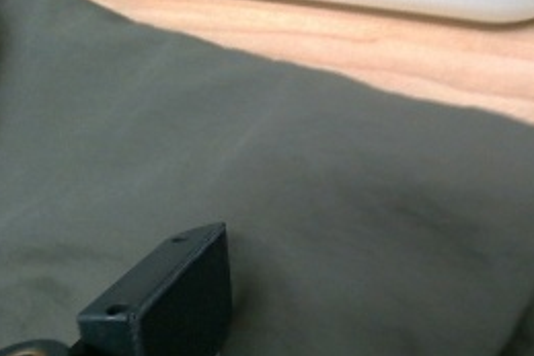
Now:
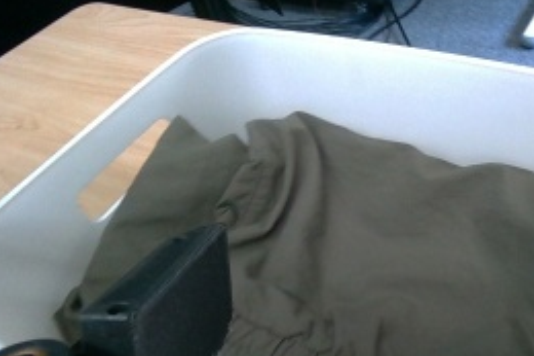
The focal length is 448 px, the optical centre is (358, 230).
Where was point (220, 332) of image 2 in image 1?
on the gripper
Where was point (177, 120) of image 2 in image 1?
out of view
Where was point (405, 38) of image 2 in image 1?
out of view
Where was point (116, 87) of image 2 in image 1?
out of view
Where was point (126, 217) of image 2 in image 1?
out of view
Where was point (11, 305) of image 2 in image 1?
out of view
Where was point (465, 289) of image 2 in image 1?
out of view
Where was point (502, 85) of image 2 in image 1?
out of view
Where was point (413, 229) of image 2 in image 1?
out of view
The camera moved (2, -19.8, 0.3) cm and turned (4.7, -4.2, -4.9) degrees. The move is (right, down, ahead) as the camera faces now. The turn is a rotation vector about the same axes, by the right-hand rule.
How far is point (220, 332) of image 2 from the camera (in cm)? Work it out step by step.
In image 1: it moves with the camera, so can't triangulate
Depth ≈ 8.5 cm
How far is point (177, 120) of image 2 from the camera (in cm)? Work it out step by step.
In image 1: out of view, so can't triangulate
Depth ≈ 25.0 cm
